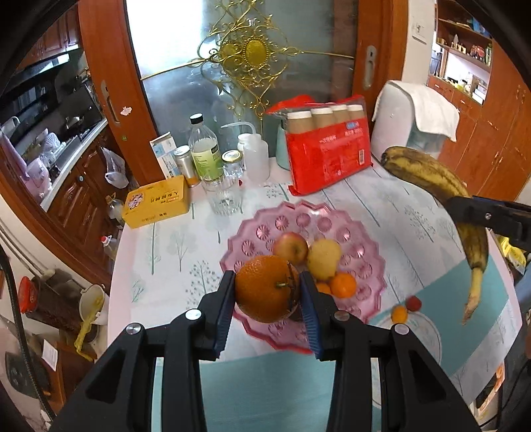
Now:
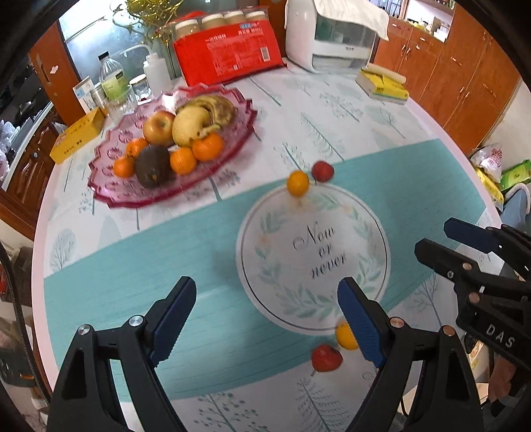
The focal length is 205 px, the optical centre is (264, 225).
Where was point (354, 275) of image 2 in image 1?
hidden
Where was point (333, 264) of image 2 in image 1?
hidden
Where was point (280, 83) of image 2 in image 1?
[372, 191]
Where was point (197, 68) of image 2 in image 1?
[308, 170]
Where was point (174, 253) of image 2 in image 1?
[312, 369]
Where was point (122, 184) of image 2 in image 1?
hidden
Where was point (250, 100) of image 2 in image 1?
[376, 243]
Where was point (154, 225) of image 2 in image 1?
hidden
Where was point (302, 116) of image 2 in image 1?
[396, 240]
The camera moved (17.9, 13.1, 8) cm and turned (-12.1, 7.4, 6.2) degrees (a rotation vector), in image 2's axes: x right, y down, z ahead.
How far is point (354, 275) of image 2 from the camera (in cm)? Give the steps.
Same point in image 1: hidden, so can't triangulate
Depth by eye ≈ 23.1 cm
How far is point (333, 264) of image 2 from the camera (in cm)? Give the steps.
Same point in image 1: hidden, so can't triangulate
Depth by eye ≈ 23.8 cm
